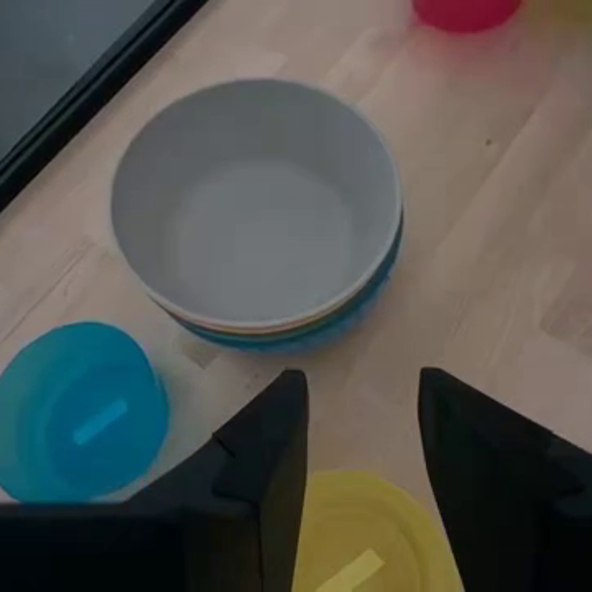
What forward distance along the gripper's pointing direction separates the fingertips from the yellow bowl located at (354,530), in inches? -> ~6.2 in
